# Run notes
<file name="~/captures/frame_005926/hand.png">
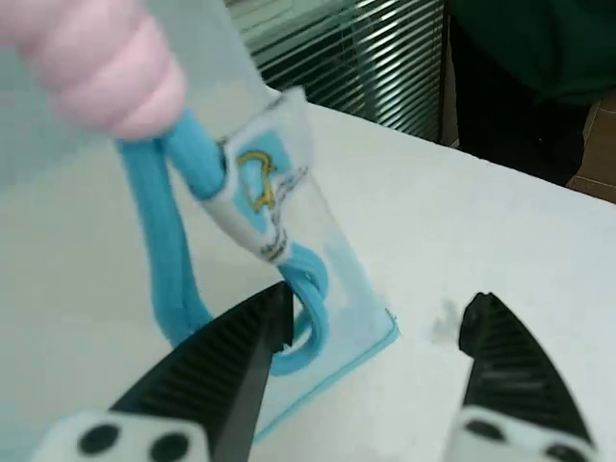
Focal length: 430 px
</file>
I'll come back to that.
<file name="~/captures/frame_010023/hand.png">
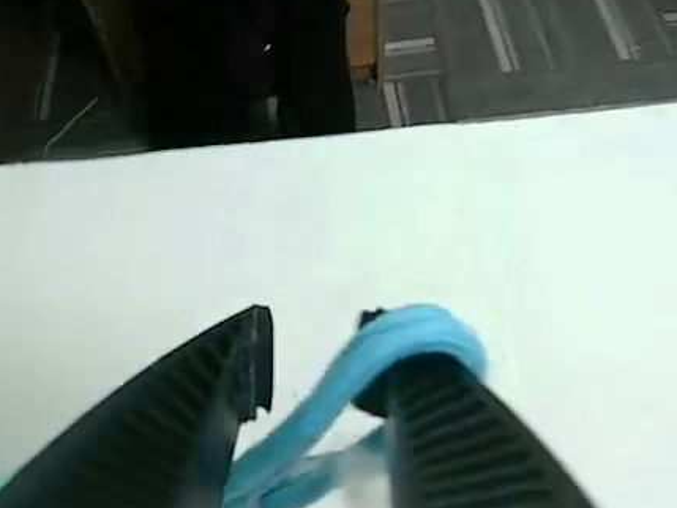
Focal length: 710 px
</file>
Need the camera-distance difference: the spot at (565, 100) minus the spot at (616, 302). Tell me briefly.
The spot at (565, 100) sits 1150 millimetres further back.
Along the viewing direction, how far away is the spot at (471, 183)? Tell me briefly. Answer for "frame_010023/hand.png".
Around 471 millimetres.
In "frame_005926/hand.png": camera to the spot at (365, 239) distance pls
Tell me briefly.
The depth is 369 millimetres.
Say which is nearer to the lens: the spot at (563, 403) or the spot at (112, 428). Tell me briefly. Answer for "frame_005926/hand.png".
Looks like the spot at (112, 428).
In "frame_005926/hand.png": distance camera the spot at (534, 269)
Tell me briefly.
The spot at (534, 269) sits about 324 millimetres away.
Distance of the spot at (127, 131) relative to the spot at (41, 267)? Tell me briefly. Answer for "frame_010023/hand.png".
About 1184 millimetres.
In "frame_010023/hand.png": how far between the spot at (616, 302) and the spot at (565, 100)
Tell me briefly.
That's roughly 1253 millimetres.
